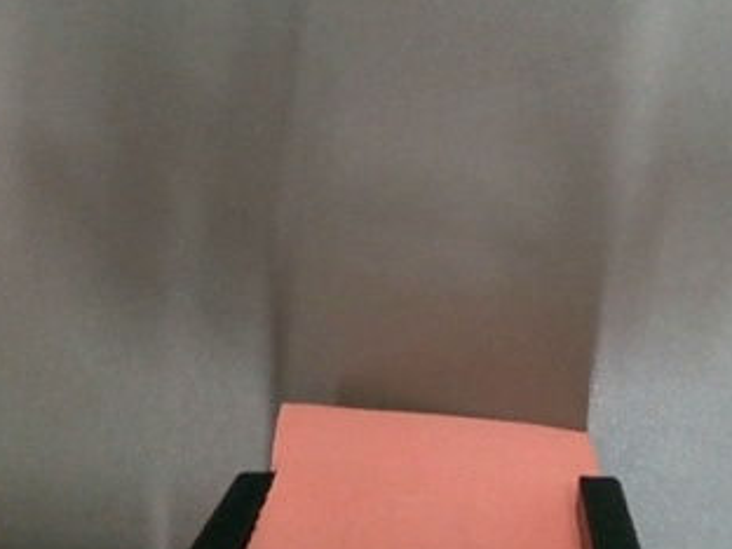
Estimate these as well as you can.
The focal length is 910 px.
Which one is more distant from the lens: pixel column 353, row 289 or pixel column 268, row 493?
pixel column 353, row 289
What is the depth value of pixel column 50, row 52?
181 millimetres
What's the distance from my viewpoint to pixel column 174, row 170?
183 millimetres
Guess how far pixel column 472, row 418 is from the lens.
186 millimetres
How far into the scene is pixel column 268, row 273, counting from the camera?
186 millimetres
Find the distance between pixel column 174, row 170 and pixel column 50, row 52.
32 millimetres
